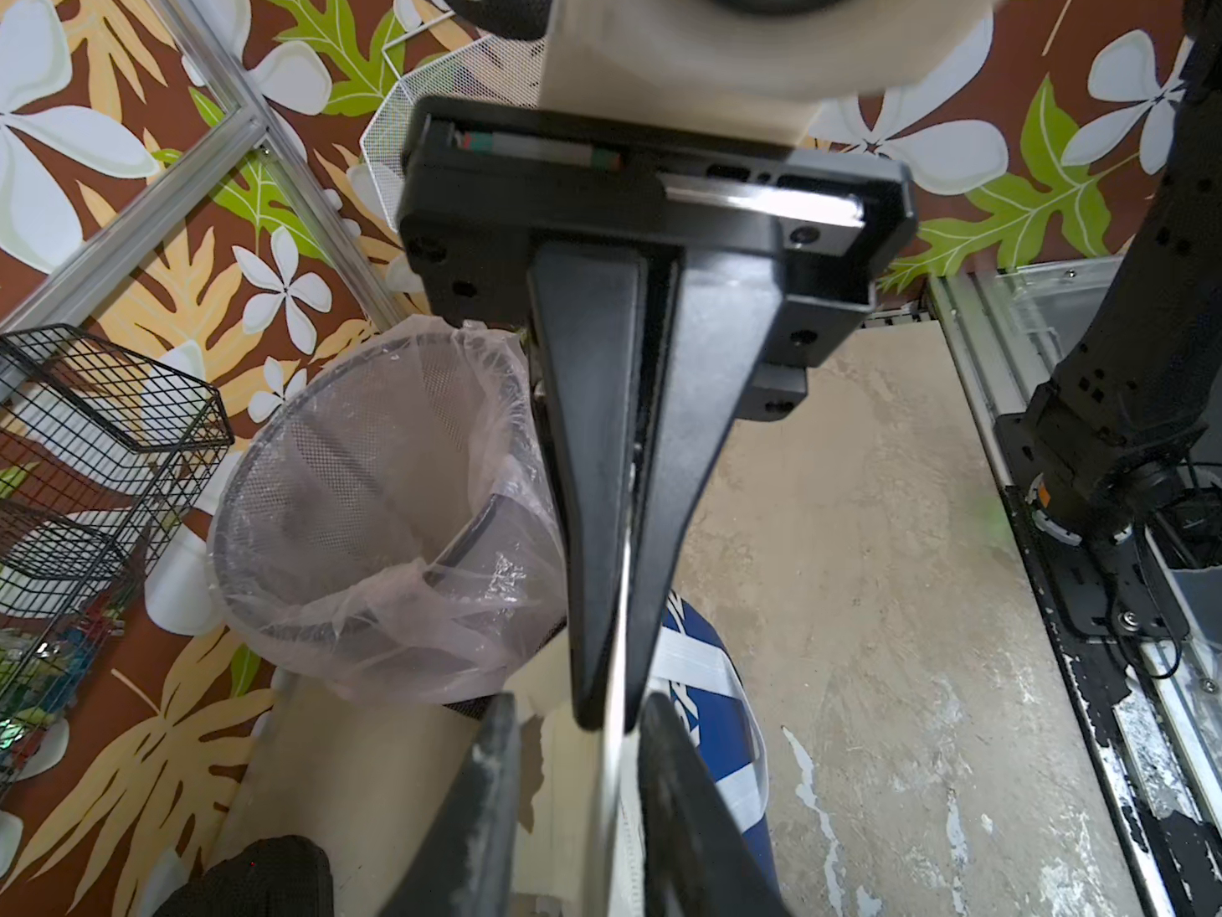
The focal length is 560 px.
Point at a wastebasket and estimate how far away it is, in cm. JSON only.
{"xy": [382, 542], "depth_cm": 53.2}
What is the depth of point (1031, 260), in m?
0.641
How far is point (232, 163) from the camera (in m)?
0.611
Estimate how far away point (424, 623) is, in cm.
31.4
